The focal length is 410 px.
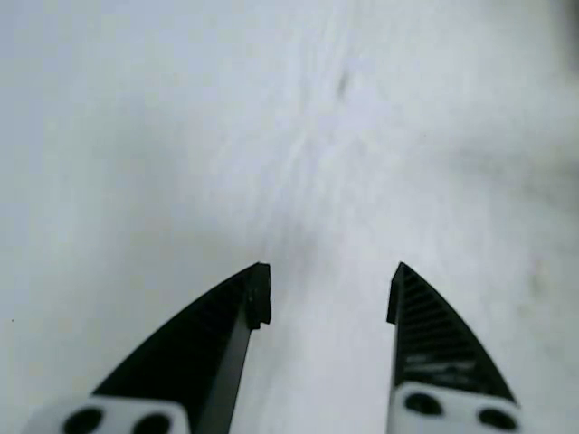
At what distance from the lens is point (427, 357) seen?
8.8 cm

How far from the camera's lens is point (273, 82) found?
0.697 ft

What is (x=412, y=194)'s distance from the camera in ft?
0.595

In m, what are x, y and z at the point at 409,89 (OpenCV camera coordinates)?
(0.058, -0.061, 0.196)

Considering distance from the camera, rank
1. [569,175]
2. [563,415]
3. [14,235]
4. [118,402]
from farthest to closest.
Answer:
1. [14,235]
2. [569,175]
3. [563,415]
4. [118,402]

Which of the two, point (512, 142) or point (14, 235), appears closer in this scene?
point (512, 142)

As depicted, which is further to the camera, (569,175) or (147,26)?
(147,26)

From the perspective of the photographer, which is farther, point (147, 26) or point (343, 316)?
point (147, 26)

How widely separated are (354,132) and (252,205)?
0.196 ft

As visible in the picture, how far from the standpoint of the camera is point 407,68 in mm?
200

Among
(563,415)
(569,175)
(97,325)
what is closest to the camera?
(563,415)

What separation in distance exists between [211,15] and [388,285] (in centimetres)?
17.8

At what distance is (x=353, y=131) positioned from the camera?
0.642ft

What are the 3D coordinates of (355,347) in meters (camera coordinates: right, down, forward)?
(0.027, 0.054, 0.167)

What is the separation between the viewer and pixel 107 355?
0.612ft

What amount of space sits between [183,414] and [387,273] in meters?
0.119

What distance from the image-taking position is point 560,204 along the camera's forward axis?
0.168 meters

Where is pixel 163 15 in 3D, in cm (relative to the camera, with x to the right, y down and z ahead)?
(-7.4, -11.7, 24.0)

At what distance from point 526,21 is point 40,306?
0.894 ft

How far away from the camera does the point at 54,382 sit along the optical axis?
0.188 m

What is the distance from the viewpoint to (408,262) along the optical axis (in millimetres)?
173

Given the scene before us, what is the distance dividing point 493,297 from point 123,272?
0.165m

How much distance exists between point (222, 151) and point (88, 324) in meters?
0.104
